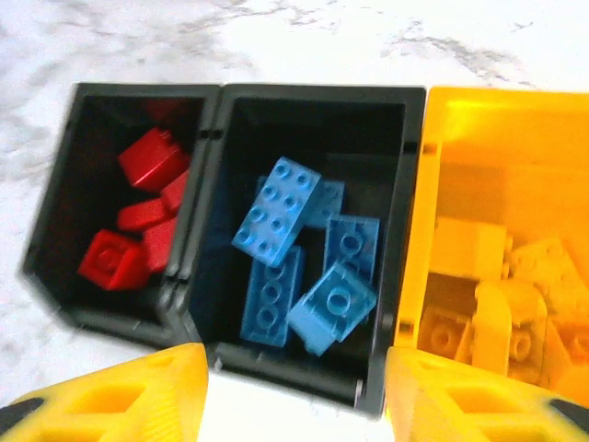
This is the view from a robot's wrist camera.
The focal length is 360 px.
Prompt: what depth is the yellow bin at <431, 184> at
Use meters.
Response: 0.18

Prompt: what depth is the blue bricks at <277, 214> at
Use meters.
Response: 0.23

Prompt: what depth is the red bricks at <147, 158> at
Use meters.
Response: 0.29

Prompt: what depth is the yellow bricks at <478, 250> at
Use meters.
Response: 0.21

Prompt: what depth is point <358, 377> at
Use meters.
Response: 0.20

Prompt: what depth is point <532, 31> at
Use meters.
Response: 0.26

